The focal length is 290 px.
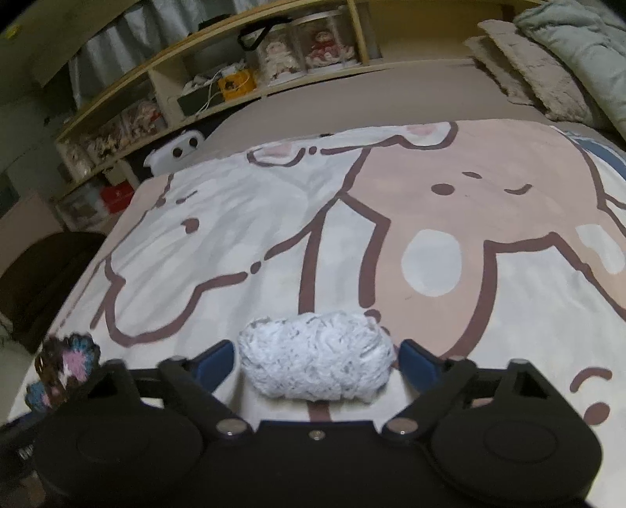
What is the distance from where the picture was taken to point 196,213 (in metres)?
0.328

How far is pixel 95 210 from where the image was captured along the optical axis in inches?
45.15

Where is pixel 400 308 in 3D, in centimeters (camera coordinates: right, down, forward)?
(5.1, 2.3, 17.9)

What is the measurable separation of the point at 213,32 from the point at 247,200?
754 mm

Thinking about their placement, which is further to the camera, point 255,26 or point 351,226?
point 255,26

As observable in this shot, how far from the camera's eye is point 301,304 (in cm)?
19.9

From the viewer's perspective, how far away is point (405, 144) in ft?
1.075

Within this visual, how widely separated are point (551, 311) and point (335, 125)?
1.424ft

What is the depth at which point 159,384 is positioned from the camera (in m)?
0.078

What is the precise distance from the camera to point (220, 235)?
0.284 metres

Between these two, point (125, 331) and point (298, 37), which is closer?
point (125, 331)

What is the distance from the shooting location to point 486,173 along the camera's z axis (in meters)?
0.258

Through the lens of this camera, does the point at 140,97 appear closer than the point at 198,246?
No

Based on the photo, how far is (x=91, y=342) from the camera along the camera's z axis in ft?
0.498

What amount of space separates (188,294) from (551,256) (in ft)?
0.975

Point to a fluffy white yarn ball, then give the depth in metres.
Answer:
(317,356), 0.130 metres

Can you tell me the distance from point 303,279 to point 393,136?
250 millimetres

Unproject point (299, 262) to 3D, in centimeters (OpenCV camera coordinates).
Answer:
(-1.6, -0.7, 22.9)
